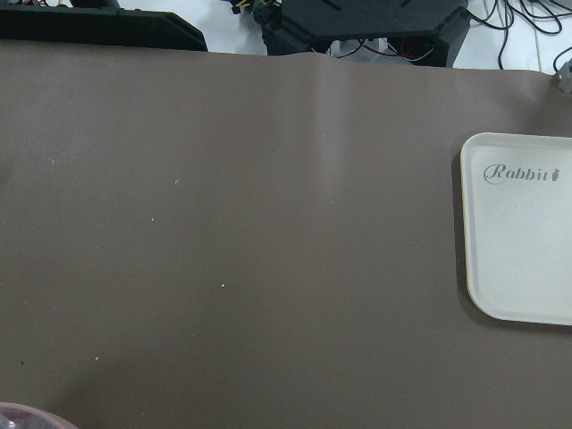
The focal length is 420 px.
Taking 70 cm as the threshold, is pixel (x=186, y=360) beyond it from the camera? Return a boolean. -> False
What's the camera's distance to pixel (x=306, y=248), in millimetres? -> About 469 mm.
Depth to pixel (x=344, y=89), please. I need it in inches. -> About 22 in.
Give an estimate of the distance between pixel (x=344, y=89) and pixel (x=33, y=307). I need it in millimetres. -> About 454 mm.
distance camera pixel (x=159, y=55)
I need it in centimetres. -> About 58 cm.
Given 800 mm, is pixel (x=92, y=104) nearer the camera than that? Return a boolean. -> True
